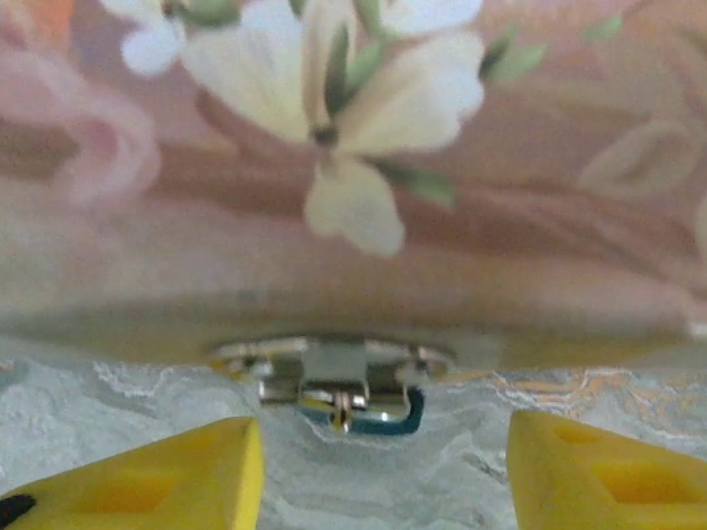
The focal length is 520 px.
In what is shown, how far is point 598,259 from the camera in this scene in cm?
4.1

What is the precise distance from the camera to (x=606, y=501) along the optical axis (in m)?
0.061

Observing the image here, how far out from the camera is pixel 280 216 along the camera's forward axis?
0.042m

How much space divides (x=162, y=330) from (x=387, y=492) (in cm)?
8.8

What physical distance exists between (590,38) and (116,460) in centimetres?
8.1

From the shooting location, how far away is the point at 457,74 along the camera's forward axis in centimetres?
4.5

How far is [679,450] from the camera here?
0.118m

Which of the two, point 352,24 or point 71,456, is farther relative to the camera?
point 71,456

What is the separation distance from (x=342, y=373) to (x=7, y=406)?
0.333 feet

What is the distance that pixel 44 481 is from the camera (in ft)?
0.238

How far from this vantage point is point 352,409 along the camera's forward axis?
67mm

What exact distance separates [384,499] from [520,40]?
3.99 inches

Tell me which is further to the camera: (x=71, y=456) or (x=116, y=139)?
(x=71, y=456)

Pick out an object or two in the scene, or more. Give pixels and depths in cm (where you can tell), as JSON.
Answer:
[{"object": "pink floral box", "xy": [354, 127], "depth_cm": 4.4}, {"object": "padlock", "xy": [375, 414]}]

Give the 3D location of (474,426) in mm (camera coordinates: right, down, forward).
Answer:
(28, 38, 120)

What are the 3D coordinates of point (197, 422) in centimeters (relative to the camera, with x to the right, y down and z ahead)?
(-3.5, 3.6, 12.0)

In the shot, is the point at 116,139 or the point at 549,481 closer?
the point at 116,139

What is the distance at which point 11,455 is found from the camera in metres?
0.118
